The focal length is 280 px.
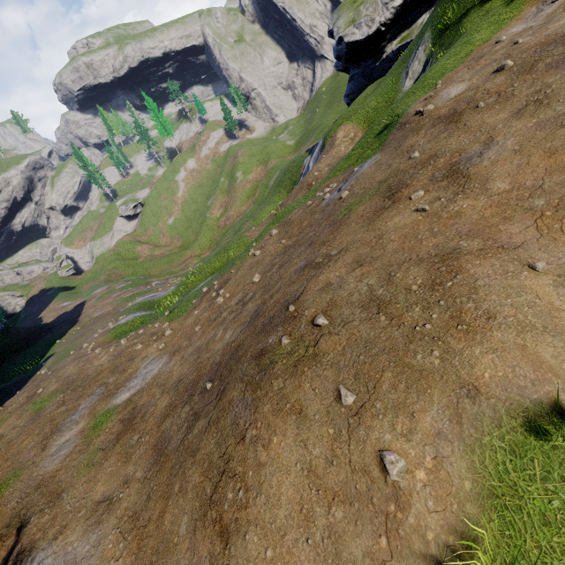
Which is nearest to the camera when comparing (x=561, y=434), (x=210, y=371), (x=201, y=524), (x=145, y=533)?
(x=561, y=434)

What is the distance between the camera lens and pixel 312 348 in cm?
416

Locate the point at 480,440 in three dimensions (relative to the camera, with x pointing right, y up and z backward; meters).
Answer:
(1.89, -1.50, -2.69)

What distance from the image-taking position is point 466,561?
7.96 feet

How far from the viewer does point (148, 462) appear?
5.95 m

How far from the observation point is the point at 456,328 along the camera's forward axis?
10.6 ft

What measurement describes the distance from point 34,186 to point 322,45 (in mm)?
84432

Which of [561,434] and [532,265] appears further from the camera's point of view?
[532,265]

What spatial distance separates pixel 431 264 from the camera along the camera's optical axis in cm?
410

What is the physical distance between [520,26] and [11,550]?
20198mm

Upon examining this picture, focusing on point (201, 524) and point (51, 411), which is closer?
point (201, 524)

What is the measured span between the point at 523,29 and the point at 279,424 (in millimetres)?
13573

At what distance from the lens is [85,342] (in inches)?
696

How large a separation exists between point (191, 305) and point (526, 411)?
11679mm

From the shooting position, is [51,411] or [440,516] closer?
[440,516]

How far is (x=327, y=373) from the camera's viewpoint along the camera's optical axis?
146 inches

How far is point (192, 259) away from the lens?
5319cm

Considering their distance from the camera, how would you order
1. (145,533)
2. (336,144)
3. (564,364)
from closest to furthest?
(564,364)
(145,533)
(336,144)

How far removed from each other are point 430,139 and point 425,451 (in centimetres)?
782

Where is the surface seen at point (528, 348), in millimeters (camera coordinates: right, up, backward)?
(2477, -663, -2846)

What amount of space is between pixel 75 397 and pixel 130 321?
21.1ft

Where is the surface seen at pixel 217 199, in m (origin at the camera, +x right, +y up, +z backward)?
(-14.57, 18.73, -63.44)

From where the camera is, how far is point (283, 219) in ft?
38.7
